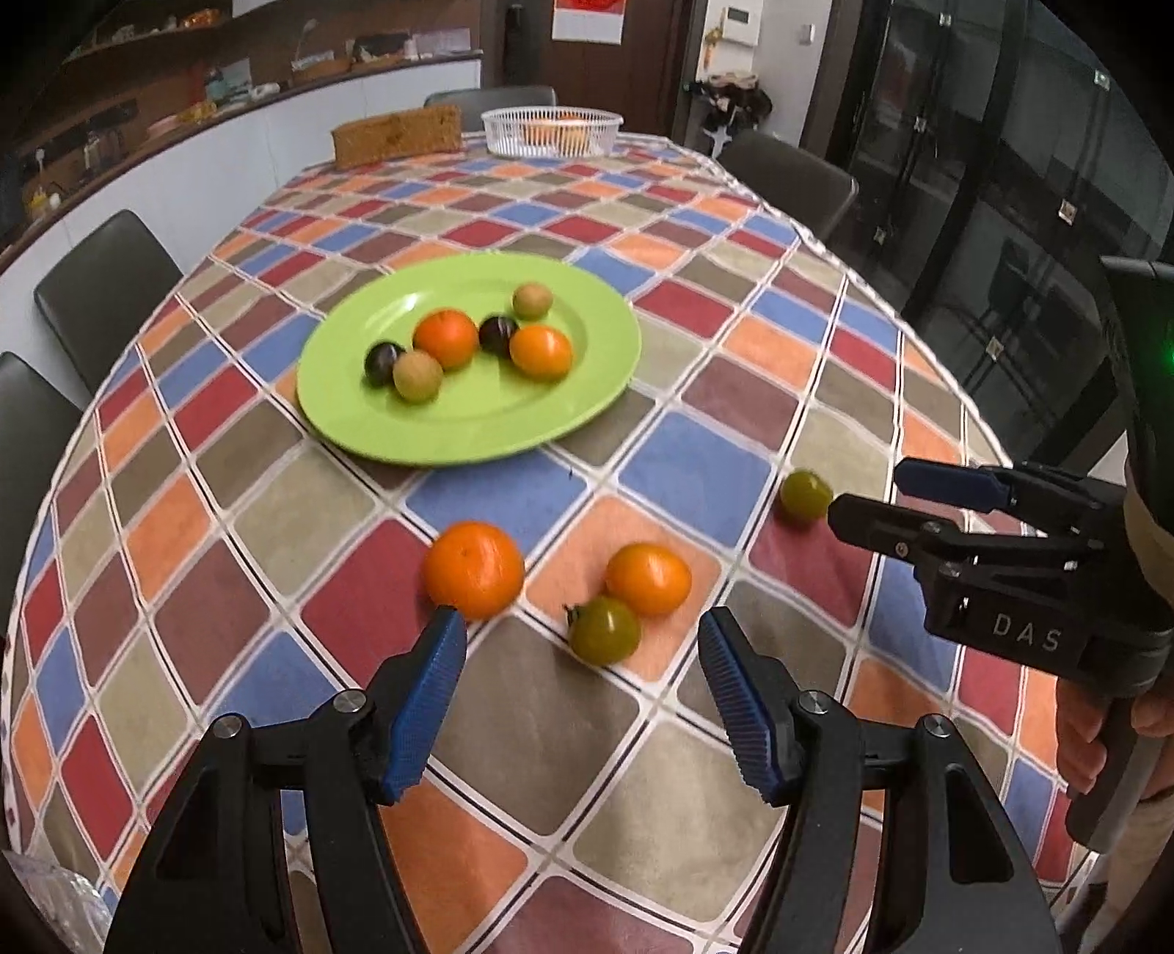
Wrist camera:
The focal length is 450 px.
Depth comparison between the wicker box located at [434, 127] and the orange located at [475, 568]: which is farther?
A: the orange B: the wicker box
B
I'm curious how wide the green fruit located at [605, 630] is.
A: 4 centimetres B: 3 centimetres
B
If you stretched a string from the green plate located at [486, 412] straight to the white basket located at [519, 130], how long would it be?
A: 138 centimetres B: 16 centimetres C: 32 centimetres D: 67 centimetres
D
